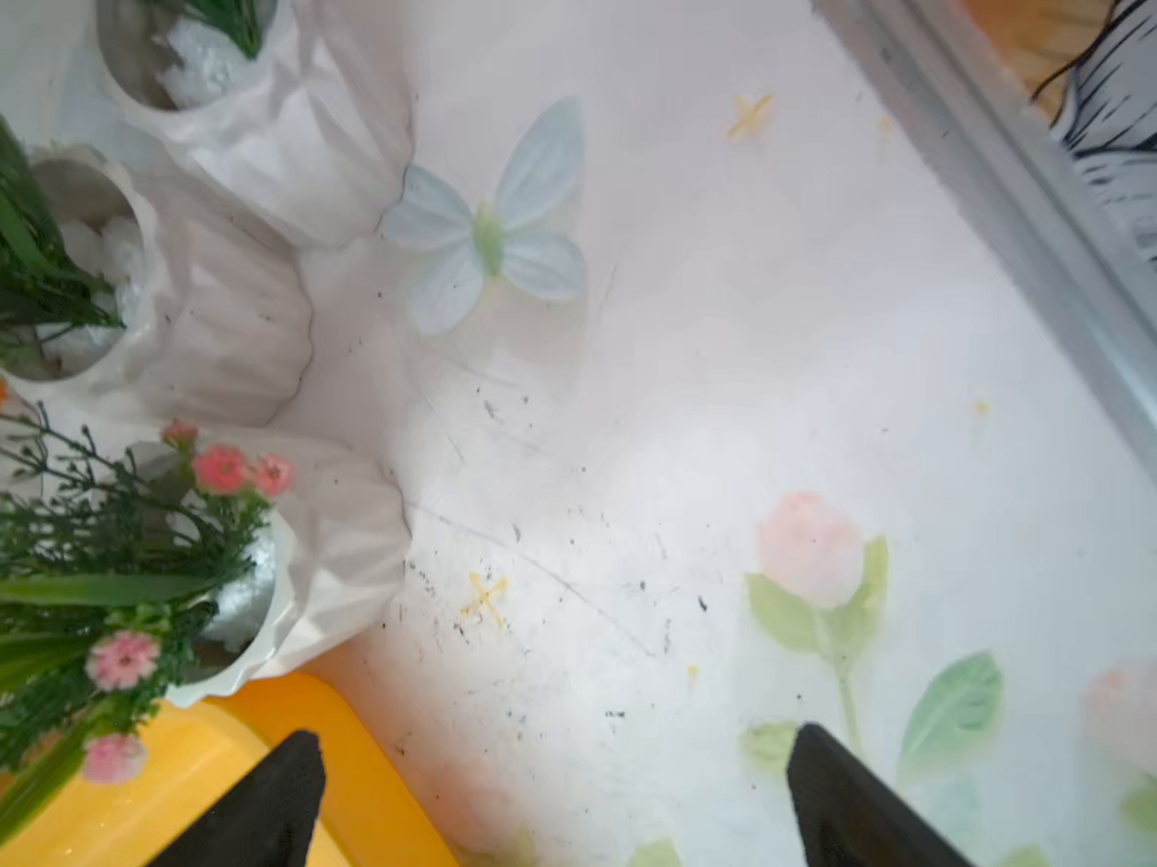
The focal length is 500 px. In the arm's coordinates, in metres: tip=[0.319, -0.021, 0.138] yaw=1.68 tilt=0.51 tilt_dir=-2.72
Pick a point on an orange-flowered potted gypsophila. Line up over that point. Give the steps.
Orange-flowered potted gypsophila: pixel (30, 611)
Going straight down, the gripper lands at: (602, 588)
Error right in the picture ≈ -0.132 m
Error up in the picture ≈ 0.016 m (measured parallel to the ground, though from here the point appears below the landing spot)
Picture right, in the arm's axes = (cos(yaw), sin(yaw)) = (cos(1.68), sin(1.68)) = (-0.109, 0.994)
Picture up, in the arm's axes = (-sin(yaw), cos(yaw)) = (-0.994, -0.109)
Move = error right × picture right + error up × picture up = -0.132 × (-0.109, 0.994) + 0.016 × (-0.994, -0.109) = (-0.002, -0.133) m
Target = tip + move = (0.319, -0.021) + (-0.002, -0.133) = (0.317, -0.154) m
Distance to move = √((-0.002)² + (-0.133)²) = 0.133 m
Lined up already (within 0.02 m)? 0.133 ≥ 0.02, so no
